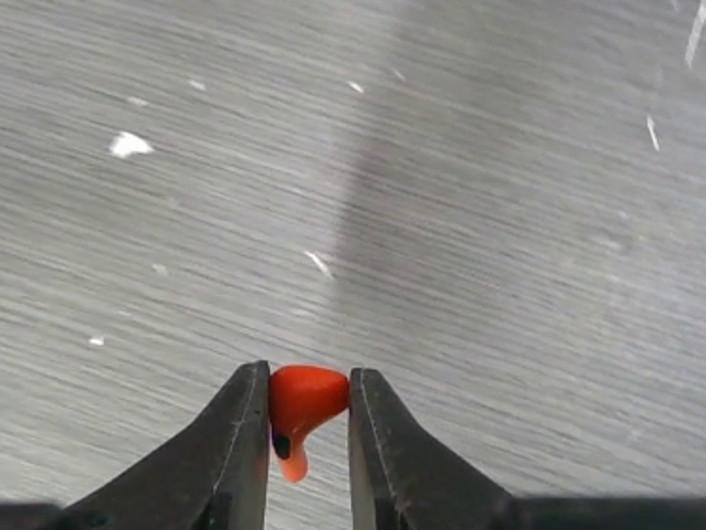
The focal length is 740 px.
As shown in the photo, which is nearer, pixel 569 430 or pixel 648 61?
pixel 648 61

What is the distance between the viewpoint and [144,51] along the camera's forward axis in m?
0.206

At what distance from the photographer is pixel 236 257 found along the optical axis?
0.217 meters

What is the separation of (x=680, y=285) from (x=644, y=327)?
0.048 feet

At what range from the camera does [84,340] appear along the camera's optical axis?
0.230 metres

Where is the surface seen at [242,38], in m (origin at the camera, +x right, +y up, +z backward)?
(-0.030, 0.061, -0.201)

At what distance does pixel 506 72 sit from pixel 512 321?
0.222ft

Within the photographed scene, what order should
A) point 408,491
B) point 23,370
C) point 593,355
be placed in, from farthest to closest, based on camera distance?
point 23,370 → point 593,355 → point 408,491

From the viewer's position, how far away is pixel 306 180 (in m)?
0.209

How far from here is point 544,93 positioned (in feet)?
0.641

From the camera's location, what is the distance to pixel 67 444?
0.790ft

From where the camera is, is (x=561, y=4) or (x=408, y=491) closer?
(x=408, y=491)

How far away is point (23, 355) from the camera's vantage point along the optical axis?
23.5 centimetres

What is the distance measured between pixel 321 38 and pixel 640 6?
0.080 metres

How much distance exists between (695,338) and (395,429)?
13.3 cm

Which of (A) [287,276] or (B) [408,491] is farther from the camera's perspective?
(A) [287,276]

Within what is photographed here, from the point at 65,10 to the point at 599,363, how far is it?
17.9 centimetres

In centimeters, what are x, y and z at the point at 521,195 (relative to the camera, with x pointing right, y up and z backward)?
(4.5, 1.9, -20.2)

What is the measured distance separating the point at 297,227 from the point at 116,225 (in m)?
0.055

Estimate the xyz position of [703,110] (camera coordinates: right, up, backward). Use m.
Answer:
(0.088, 0.039, -0.191)

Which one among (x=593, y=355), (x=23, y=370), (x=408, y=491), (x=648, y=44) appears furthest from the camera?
(x=23, y=370)

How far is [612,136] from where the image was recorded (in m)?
0.196

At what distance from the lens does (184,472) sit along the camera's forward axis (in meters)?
0.088
